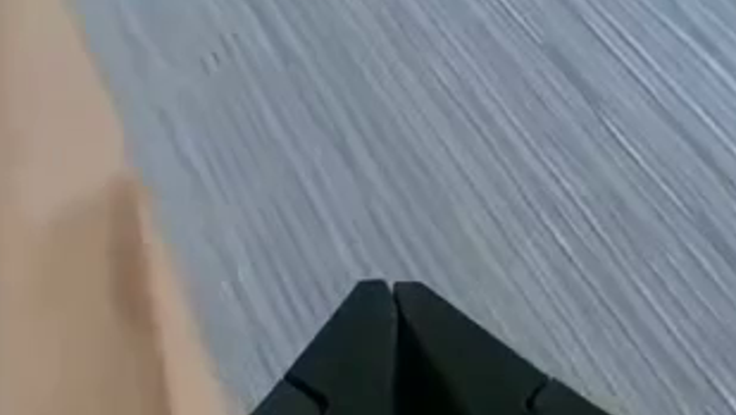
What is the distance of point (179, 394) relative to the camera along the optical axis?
19.2cm

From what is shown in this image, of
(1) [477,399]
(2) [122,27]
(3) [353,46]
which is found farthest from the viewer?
(2) [122,27]

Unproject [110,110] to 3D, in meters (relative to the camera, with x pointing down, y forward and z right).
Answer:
(-0.030, 0.237, -0.081)

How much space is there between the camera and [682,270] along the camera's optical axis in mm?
157

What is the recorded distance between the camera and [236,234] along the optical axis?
7.95 inches

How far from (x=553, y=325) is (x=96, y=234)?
13.2 centimetres

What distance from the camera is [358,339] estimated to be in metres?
0.084

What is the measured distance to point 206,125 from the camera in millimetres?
219

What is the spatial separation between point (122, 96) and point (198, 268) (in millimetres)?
70

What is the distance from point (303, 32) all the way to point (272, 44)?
1.0 cm

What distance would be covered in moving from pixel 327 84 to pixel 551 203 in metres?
0.070

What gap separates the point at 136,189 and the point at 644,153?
138mm

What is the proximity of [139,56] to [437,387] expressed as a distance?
0.193 metres

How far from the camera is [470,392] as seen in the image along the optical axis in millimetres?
72

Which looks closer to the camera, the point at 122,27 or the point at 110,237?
the point at 110,237

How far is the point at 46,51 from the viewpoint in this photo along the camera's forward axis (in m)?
0.261

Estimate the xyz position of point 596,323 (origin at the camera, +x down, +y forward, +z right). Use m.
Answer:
(0.023, 0.160, 0.046)

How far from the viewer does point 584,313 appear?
0.530 ft

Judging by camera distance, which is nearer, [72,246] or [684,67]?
[684,67]

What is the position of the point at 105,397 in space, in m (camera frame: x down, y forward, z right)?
(0.050, 0.200, -0.069)

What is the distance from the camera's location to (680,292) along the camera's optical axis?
156mm

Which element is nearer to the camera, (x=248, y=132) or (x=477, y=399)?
(x=477, y=399)

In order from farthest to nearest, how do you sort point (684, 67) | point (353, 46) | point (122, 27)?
point (122, 27), point (353, 46), point (684, 67)
